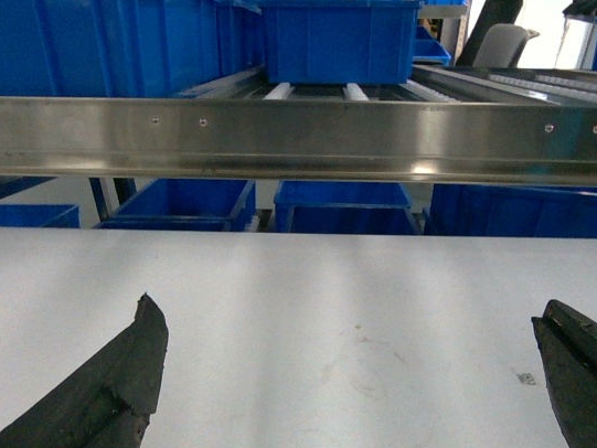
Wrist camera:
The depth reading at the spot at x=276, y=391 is 39.3 cm.
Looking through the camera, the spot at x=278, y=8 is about 92.2 cm away.
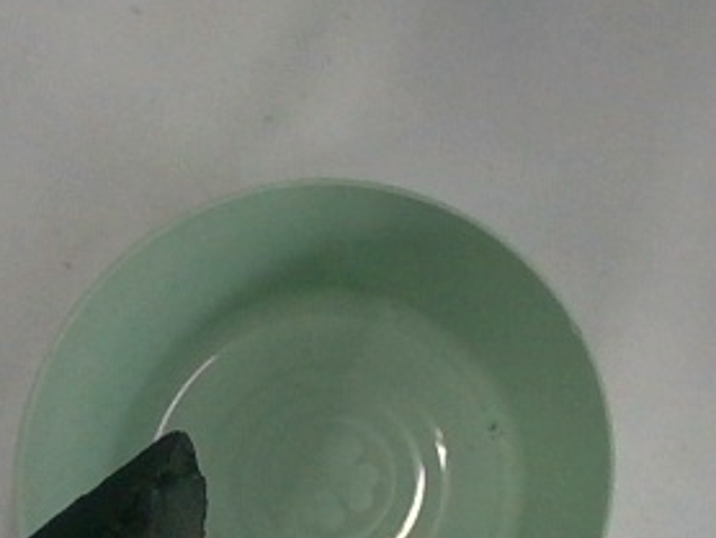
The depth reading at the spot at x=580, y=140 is 29.2 cm.
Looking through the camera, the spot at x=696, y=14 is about 31.2 cm away.
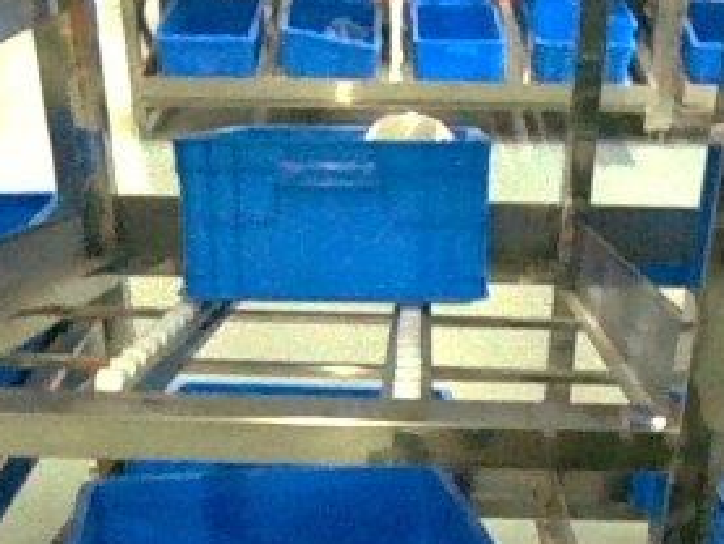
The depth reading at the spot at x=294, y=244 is 108.0 cm.
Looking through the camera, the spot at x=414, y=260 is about 107.8 cm away.
